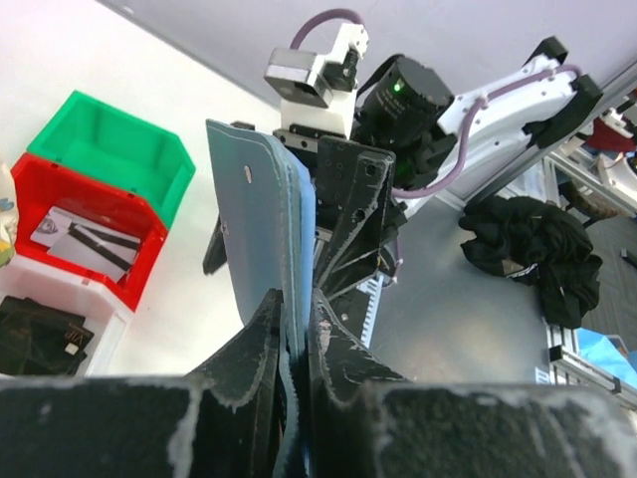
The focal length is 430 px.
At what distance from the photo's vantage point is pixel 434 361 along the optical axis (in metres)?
0.693

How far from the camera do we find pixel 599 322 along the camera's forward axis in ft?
8.165

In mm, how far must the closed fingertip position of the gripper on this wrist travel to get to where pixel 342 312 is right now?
515

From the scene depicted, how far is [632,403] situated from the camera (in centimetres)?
85.2

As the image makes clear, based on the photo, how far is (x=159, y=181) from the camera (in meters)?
0.617

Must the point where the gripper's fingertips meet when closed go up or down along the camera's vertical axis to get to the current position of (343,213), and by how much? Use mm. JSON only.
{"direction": "up", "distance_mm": 37}

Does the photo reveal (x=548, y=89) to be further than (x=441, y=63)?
No

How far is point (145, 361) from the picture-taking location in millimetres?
490

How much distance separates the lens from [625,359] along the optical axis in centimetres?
191.9

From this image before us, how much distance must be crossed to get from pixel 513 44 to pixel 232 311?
622mm

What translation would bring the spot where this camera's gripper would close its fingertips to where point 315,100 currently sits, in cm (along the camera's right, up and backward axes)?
(0.6, 11.9, -16.1)

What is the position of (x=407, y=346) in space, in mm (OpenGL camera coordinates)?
(139, -168, -683)

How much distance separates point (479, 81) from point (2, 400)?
85.8 centimetres

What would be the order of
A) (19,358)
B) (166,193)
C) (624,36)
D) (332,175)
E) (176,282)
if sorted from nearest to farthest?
(332,175) < (19,358) < (176,282) < (166,193) < (624,36)

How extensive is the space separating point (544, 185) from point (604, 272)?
6.832 ft

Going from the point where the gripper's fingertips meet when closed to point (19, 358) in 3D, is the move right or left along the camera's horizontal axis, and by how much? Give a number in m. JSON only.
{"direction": "left", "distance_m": 0.298}

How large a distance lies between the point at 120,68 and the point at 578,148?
1.313 m

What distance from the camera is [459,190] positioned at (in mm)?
941

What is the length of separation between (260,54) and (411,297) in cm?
54.3

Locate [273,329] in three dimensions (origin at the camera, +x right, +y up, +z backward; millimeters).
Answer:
(-11, -22, -104)

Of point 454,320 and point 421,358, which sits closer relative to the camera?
point 421,358

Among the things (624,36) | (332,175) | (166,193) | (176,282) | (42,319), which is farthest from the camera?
(624,36)

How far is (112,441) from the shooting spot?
0.101 feet

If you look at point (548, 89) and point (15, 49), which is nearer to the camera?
point (548, 89)

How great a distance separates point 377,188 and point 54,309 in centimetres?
39.0

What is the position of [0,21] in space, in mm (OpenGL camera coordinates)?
(-484, 331, -629)

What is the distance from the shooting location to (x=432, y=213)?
0.889 meters
